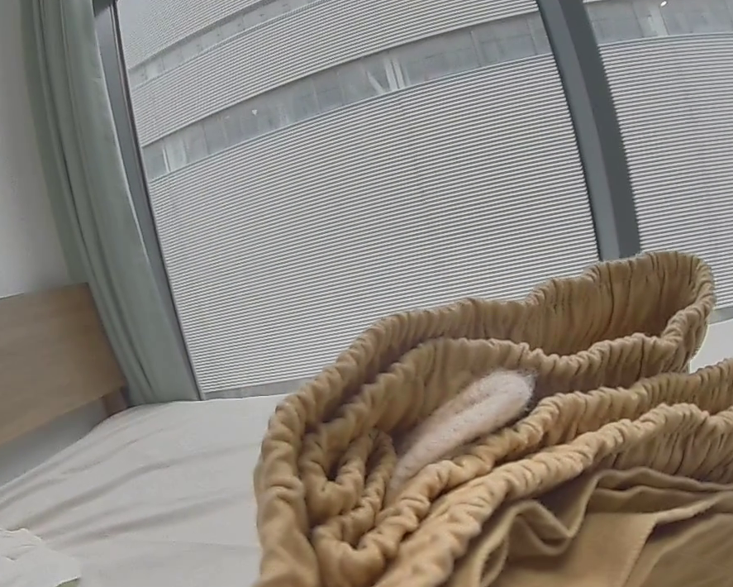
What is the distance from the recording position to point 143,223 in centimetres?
134.2

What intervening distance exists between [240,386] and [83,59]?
1.24m

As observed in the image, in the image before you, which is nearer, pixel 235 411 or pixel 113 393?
pixel 235 411

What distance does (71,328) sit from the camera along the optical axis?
1.20 m

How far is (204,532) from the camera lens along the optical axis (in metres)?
0.54

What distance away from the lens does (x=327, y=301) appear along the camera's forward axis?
50.99 inches

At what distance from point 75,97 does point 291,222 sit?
85.4 cm

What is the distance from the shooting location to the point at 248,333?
1.36 m

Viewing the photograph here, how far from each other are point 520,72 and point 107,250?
53.25 inches

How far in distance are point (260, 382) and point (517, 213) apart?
949mm

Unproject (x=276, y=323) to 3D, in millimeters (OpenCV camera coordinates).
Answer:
(-286, 93, 1338)

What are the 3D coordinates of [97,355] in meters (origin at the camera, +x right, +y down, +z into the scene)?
(-0.905, 0.193, 1.275)

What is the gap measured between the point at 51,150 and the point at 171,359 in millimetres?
867

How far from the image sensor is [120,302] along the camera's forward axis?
50.16 inches

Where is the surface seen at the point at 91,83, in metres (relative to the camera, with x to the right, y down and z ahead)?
(-0.889, -0.711, 1.186)

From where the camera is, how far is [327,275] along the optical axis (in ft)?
4.23

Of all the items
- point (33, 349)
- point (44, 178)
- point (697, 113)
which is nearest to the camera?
point (697, 113)

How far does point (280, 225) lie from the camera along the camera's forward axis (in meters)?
1.31

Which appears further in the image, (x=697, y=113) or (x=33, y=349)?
(x=33, y=349)

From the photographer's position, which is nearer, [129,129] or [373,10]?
[373,10]

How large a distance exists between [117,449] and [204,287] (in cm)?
61.7

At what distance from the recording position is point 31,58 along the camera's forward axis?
122.0 centimetres

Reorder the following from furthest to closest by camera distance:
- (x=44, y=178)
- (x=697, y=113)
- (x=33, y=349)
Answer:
(x=44, y=178), (x=33, y=349), (x=697, y=113)
